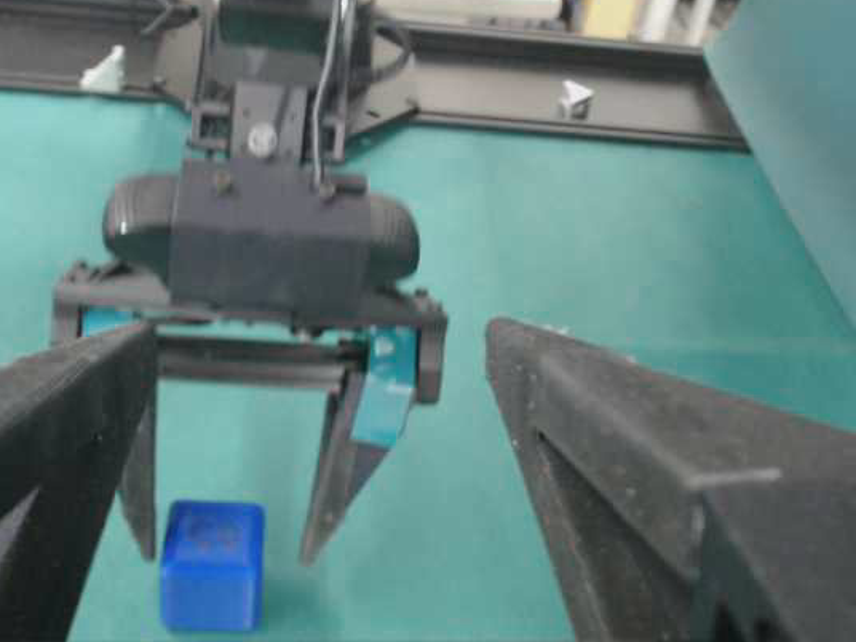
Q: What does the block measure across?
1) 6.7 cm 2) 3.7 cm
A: 2
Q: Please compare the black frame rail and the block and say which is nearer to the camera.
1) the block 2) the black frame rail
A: 1
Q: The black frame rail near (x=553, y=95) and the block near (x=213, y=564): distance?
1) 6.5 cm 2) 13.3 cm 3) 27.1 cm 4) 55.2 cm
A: 4
